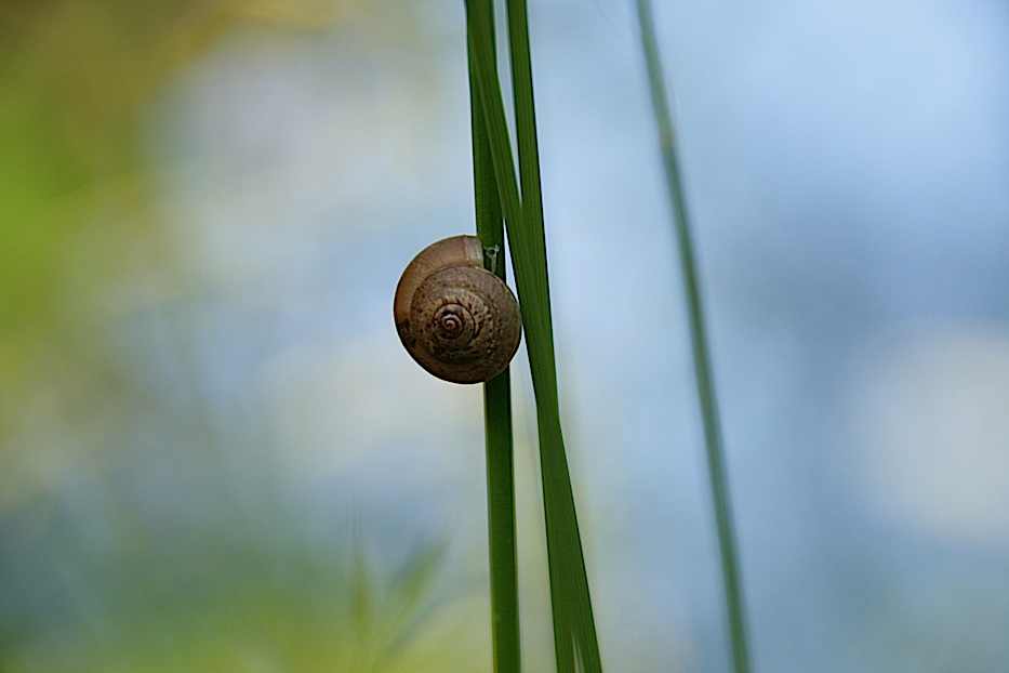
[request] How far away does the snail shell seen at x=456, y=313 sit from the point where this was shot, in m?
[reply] 0.128 meters
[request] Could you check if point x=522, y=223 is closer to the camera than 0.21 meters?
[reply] yes
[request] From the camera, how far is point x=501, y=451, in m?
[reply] 0.119 meters
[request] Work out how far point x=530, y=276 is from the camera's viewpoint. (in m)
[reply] 0.115 meters
